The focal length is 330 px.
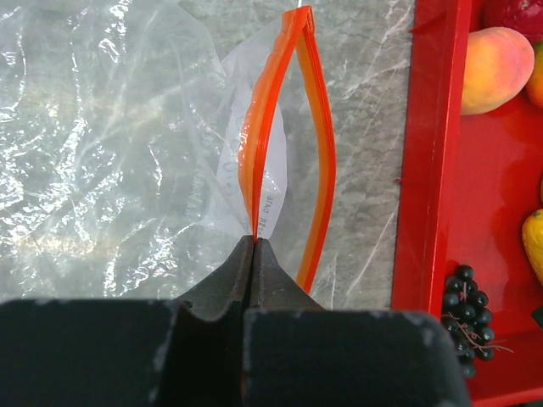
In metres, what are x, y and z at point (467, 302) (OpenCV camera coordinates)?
(0.216, 0.106, 0.360)

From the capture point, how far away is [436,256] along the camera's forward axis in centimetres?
28.1

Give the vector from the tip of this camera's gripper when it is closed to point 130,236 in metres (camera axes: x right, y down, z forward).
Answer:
(-0.115, 0.009, 0.135)

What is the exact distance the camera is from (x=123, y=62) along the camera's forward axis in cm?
26.6

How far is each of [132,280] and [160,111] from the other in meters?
0.148

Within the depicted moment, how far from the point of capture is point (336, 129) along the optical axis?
1.057 ft

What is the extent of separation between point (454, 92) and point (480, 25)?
13.5 cm

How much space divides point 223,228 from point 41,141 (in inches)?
6.37

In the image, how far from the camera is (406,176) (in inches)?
13.18

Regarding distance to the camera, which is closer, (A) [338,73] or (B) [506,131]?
(A) [338,73]

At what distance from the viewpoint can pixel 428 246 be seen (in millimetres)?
288

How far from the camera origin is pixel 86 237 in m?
0.275

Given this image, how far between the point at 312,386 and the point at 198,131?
11.01 inches

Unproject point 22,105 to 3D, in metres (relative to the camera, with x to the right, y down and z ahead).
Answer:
(-0.190, -0.077, 0.251)

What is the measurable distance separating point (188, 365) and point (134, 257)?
26.7 centimetres

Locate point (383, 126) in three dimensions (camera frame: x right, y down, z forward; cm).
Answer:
(11.5, -8.0, 33.5)

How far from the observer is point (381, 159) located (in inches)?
13.37

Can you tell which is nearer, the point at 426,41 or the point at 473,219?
the point at 426,41

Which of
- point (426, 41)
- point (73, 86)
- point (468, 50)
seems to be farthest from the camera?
point (426, 41)

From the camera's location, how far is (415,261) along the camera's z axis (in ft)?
1.036

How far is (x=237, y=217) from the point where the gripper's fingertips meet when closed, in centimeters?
15.9

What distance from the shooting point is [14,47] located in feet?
0.805

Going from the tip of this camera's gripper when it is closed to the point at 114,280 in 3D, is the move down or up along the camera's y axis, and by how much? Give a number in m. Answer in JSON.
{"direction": "down", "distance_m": 0.047}

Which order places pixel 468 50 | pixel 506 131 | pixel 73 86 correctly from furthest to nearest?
1. pixel 506 131
2. pixel 468 50
3. pixel 73 86

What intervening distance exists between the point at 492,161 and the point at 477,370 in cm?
23.0

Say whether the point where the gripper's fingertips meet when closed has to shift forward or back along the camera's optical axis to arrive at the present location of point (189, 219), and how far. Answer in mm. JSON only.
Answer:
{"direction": "forward", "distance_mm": 147}

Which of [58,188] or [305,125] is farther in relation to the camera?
[305,125]
